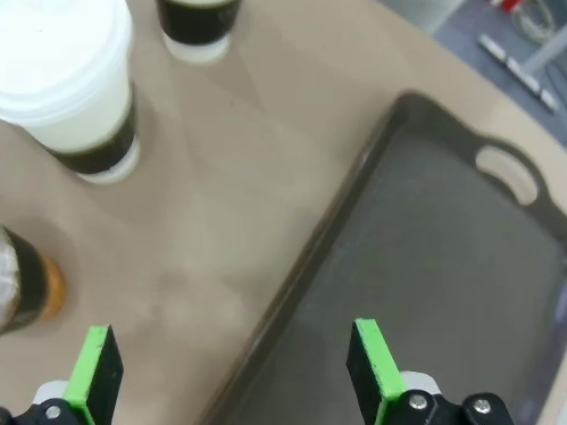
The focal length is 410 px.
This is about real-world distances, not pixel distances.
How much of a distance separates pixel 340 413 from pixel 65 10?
0.336m

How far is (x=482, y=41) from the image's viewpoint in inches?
64.80

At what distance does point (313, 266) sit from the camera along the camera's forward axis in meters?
0.321

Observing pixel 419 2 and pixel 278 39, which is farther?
pixel 419 2

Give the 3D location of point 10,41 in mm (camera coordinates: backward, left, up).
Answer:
(-152, 129, 80)

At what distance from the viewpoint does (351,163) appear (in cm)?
35.9

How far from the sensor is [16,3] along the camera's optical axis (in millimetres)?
154

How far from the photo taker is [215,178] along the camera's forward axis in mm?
332

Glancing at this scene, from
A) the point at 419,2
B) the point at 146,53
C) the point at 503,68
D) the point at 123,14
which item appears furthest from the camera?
the point at 503,68

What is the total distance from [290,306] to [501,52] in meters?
1.843

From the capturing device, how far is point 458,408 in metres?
0.100

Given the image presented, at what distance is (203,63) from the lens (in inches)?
13.82

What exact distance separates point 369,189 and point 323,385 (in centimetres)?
17.2

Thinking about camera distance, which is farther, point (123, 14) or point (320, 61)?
point (320, 61)

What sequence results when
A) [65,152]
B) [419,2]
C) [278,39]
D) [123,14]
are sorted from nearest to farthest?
[123,14] < [65,152] < [278,39] < [419,2]

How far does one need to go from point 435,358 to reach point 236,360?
0.176m

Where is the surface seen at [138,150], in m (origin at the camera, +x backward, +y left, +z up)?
(-0.318, 0.118, 0.050)

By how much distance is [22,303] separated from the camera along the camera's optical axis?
0.199 meters

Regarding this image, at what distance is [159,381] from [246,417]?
0.239 ft

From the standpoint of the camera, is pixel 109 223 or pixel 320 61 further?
pixel 320 61

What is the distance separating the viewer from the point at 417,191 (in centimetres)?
36.5

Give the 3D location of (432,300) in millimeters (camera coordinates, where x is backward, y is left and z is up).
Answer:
(-347, -133, -79)

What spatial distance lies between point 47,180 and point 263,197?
7.22 inches
